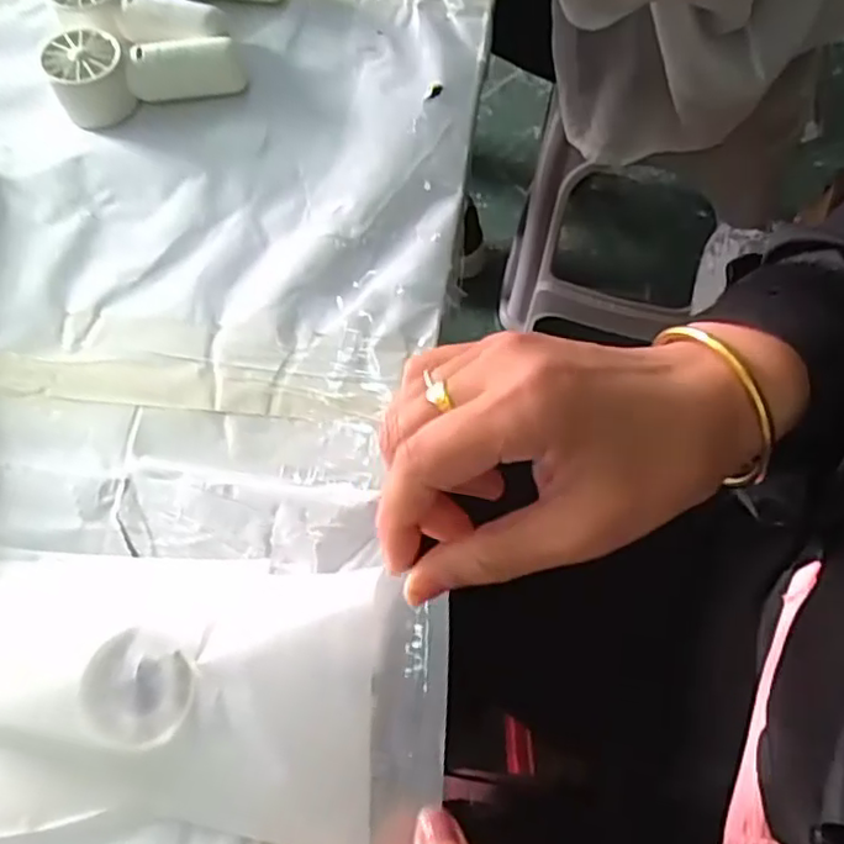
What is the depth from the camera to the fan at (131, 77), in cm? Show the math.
Opposite edges: (52, 88), (231, 40)
Real size parallel to the image plane: about 10.9 cm
Size in the image = sqrt((231 - 52)^2 + (88 - 40)^2) = 185 px
Focal length: about 760 px
Distance from the camera = focal length * real size / size in the image = 760 * 10.9 / 185 = 44.8 cm
